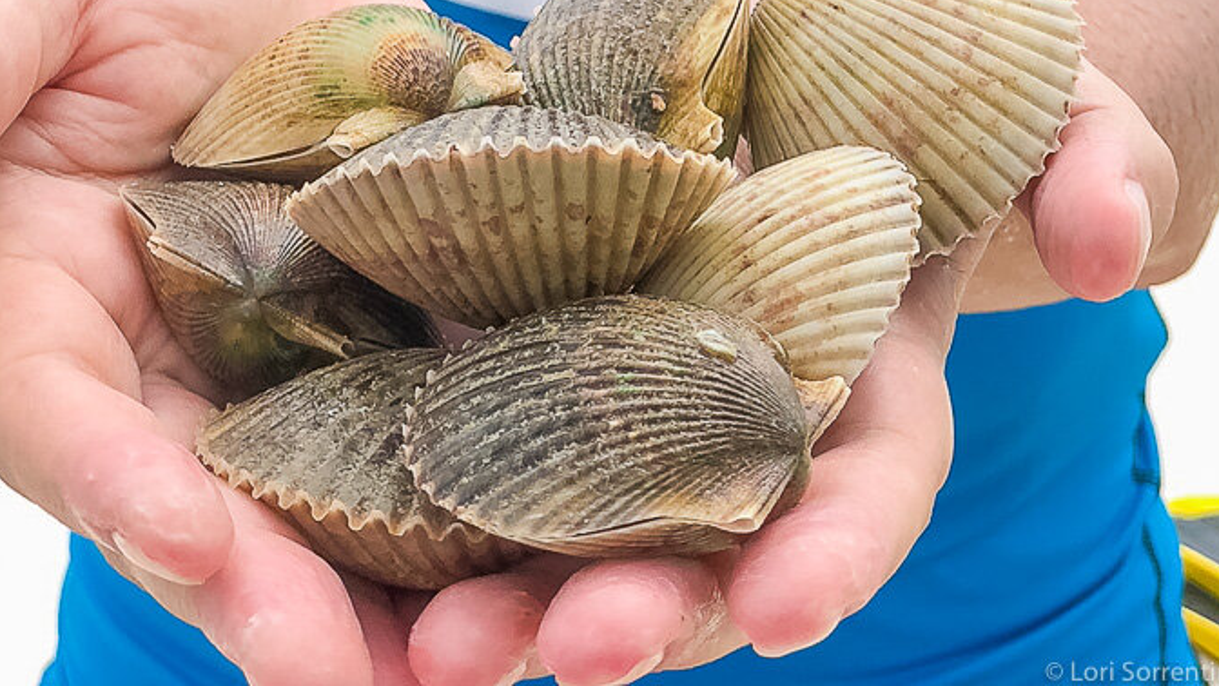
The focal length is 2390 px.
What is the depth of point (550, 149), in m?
0.327
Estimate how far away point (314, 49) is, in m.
0.383
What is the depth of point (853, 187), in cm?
34.1
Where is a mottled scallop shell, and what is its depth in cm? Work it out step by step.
Position in the image: (508, 211)
Edges: (298, 222), (730, 182)
Size in pixels = sqrt((730 - 298)^2 + (222 - 182)^2) = 434 px
Real size: about 6.1 cm
Depth = focal length * real size / size in pixels = 2390 * 6.1 / 434 = 33.6 cm
